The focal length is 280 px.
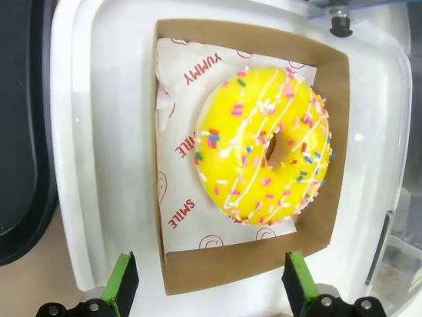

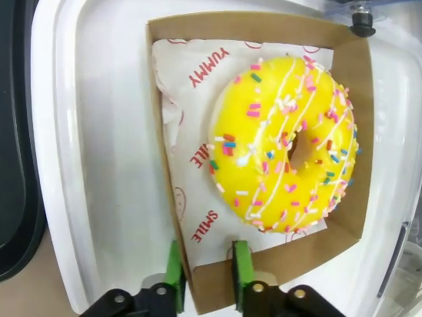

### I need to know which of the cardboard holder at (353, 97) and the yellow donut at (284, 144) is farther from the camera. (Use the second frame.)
The cardboard holder.

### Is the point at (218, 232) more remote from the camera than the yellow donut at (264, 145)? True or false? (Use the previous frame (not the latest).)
True.

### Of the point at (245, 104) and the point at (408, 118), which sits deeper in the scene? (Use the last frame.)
The point at (408, 118).

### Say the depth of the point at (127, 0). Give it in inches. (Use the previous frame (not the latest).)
Approx. 5 in.

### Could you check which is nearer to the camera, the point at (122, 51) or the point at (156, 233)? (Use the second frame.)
The point at (122, 51).

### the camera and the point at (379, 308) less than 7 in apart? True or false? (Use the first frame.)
True.

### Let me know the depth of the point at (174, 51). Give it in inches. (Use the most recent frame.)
Approx. 5 in.

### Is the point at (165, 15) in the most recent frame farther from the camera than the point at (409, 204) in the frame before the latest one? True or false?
False.

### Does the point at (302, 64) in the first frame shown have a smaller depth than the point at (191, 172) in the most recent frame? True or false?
False.

